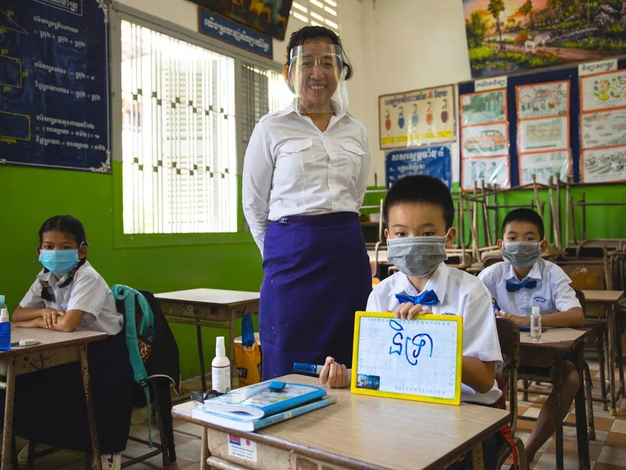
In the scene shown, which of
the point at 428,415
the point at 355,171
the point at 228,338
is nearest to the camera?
the point at 428,415

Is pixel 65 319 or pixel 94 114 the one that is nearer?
pixel 65 319

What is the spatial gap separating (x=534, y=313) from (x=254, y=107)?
142 inches

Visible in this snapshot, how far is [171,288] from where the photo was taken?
4.39 m

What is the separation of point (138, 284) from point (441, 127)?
4094 mm

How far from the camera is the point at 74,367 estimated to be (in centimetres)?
267

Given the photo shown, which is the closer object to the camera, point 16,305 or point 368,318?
point 368,318

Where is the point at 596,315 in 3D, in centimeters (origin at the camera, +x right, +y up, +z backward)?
(188, -54, -366)

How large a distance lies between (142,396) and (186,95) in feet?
8.96

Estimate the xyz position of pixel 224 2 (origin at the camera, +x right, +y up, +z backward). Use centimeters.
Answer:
(-78, 204, -491)

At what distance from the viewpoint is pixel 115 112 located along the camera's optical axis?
4012 mm

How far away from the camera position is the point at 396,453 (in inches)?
37.9

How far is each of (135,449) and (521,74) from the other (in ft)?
17.6

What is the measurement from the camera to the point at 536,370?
8.69 feet

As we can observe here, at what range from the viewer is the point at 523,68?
607 centimetres

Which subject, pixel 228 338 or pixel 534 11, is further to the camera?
pixel 534 11

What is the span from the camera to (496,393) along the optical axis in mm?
1446

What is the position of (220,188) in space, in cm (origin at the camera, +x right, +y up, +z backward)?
(-82, 42, -501)

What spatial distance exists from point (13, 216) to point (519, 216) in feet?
9.66

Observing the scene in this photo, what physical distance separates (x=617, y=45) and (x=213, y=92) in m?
4.08

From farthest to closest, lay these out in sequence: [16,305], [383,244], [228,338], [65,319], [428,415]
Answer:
[383,244] → [228,338] → [16,305] → [65,319] → [428,415]

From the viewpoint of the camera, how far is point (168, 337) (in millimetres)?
2908

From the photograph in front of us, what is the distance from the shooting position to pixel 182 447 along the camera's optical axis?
3.15 m
